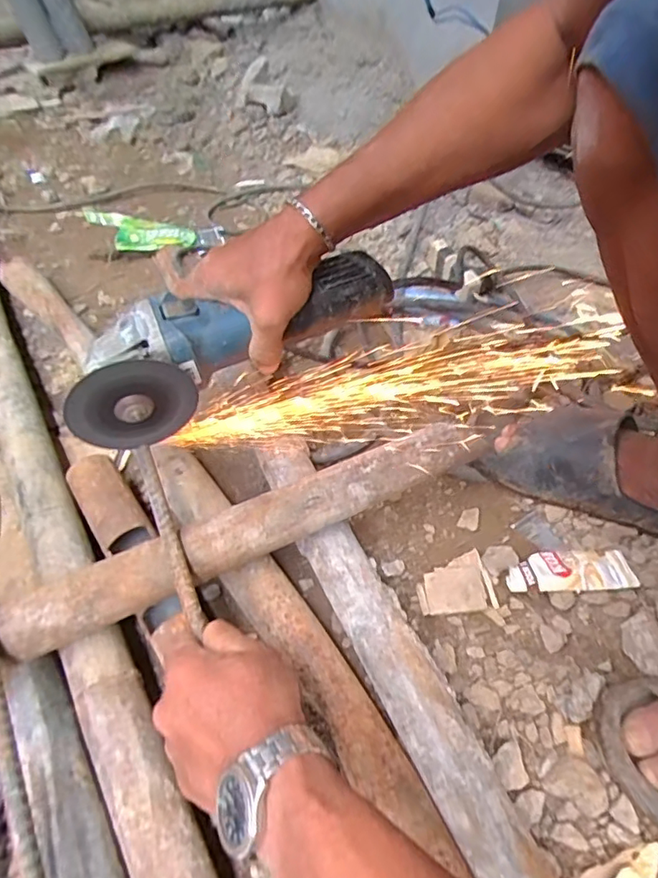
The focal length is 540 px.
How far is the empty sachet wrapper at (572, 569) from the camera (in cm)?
51.2
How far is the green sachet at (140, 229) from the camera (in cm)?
85.7
